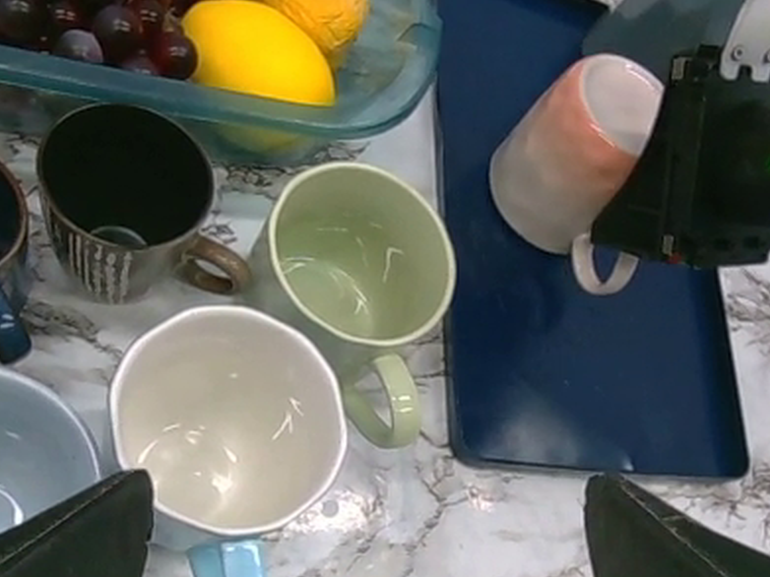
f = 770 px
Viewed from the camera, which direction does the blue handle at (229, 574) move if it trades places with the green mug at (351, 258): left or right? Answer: right
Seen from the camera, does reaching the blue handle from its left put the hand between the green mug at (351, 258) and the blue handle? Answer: no
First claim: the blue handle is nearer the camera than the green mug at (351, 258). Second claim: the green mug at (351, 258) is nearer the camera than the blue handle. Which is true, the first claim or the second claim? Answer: the first claim
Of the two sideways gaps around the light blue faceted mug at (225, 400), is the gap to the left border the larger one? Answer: no
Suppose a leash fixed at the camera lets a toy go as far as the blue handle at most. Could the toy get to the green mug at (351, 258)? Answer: no
